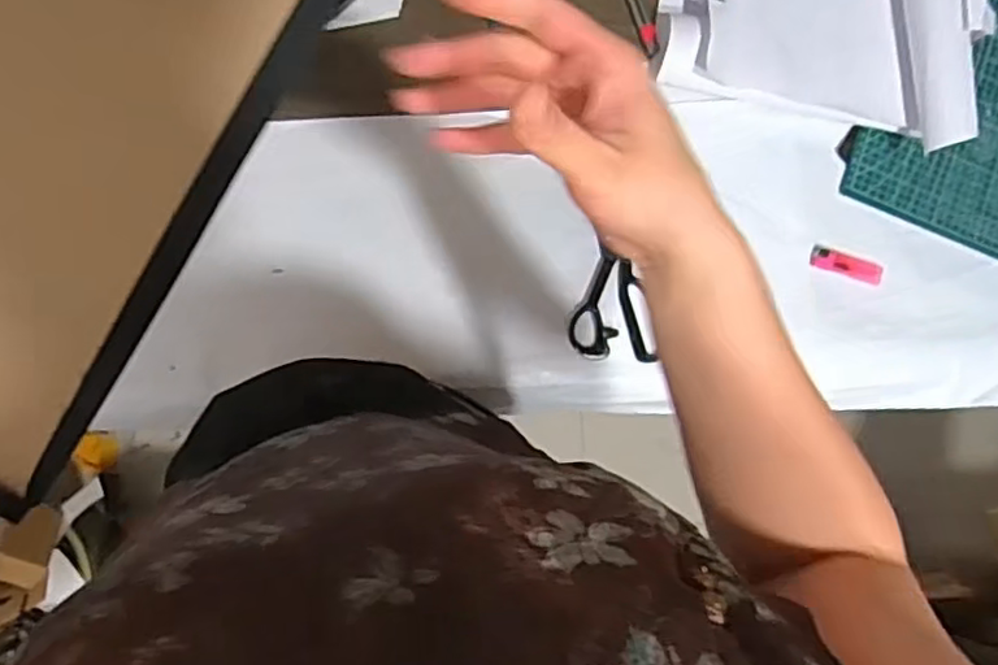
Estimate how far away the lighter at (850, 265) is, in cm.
81.8
